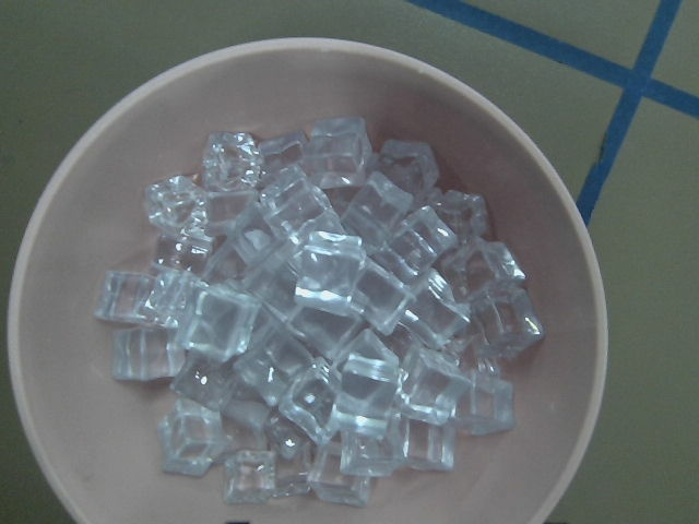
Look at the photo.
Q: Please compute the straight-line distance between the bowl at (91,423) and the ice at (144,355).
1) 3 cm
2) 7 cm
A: 1) 3 cm
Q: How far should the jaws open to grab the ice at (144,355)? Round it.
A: 3 cm
